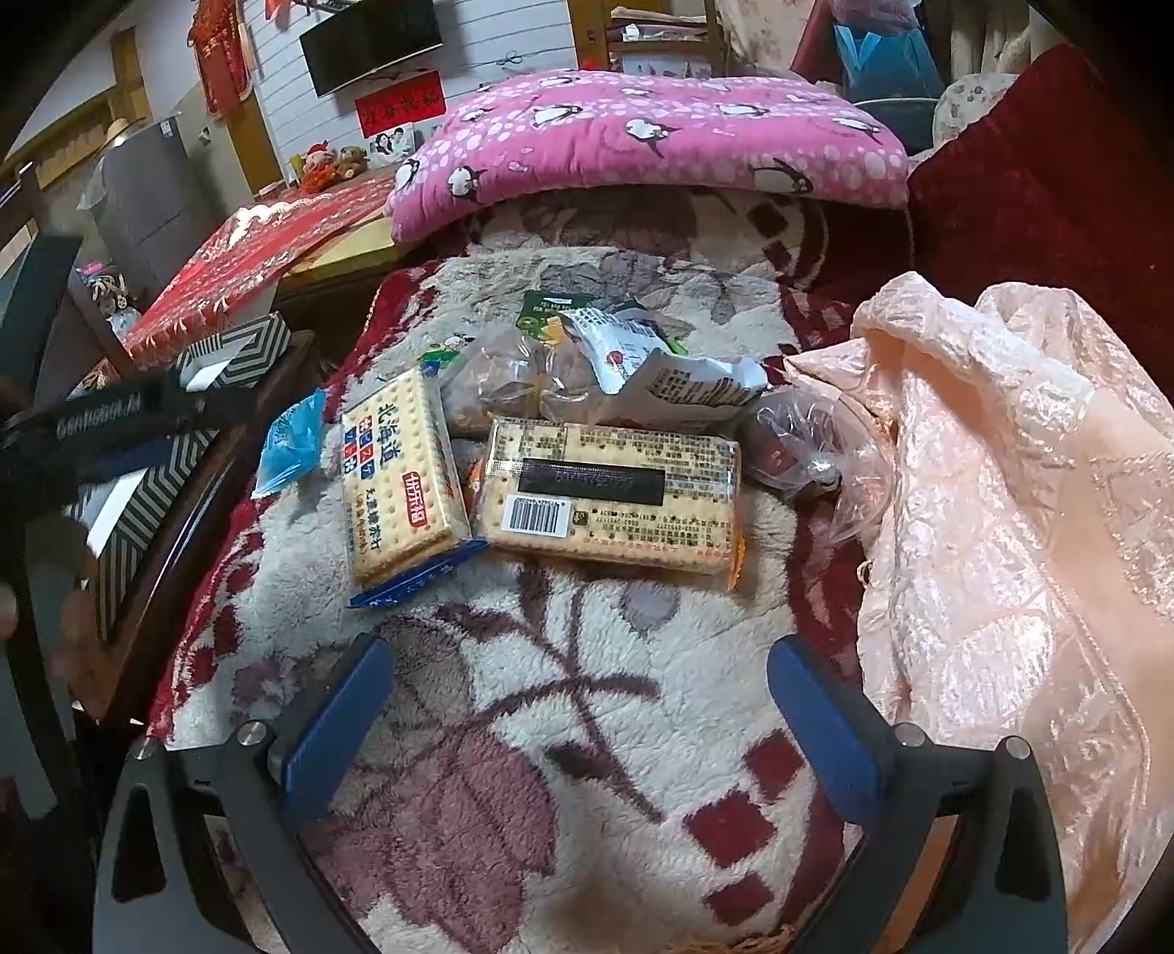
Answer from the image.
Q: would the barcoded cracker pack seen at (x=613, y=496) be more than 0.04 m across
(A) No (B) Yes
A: B
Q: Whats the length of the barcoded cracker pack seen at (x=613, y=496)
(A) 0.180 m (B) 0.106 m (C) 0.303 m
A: B
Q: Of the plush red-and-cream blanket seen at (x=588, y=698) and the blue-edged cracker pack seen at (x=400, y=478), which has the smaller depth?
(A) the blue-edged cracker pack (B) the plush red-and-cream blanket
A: B
